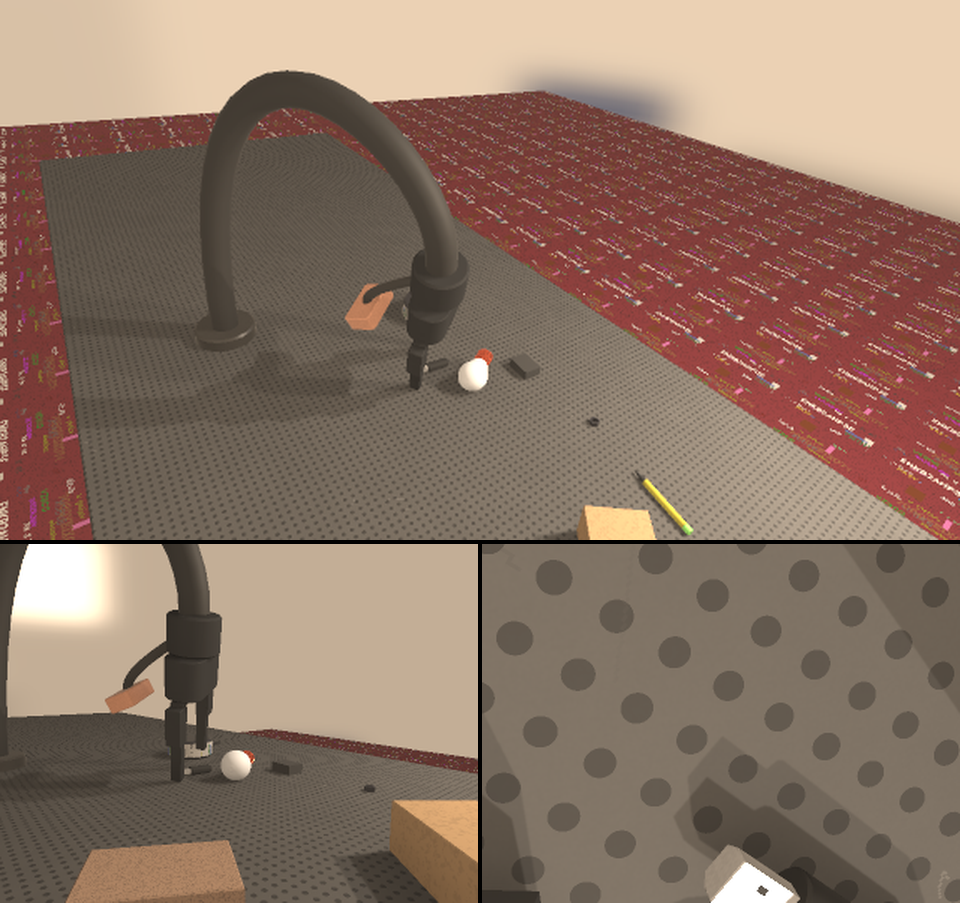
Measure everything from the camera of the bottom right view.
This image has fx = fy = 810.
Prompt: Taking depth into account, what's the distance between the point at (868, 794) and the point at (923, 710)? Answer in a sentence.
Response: The segment joining the point at (868, 794) and the point at (923, 710) has a length of 16 mm.

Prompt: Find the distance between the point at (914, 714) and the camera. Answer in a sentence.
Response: Seen from the camera, the point at (914, 714) lies at a depth of 129 mm.

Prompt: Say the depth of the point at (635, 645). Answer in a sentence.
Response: From the lens, the point at (635, 645) is about 114 mm away.

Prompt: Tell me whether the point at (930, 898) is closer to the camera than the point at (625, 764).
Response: no

